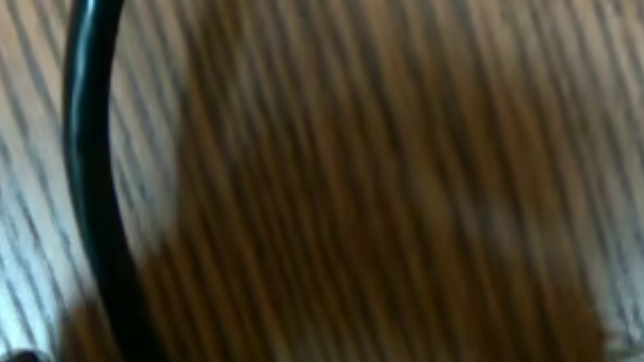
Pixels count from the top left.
[INFO] est. distance the surface at 586,16 to the surface at 570,195: 2 cm.
[INFO] lens-to-surface at 471,118 distance: 9 cm.
[INFO] distance between the surface at 516,82 and the surface at 389,342: 4 cm.
[INFO] true distance the surface at 385,148 to the surface at 116,175: 4 cm.
[INFO] the surface at 385,148 z-depth: 9 cm.
